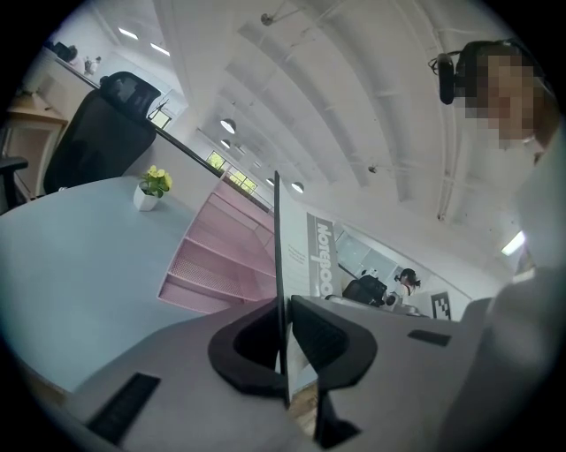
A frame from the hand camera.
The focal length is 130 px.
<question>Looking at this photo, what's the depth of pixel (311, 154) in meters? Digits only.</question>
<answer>3.99</answer>
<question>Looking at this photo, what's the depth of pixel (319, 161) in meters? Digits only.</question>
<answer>4.07</answer>
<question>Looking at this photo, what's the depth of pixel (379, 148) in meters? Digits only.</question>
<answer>2.26</answer>
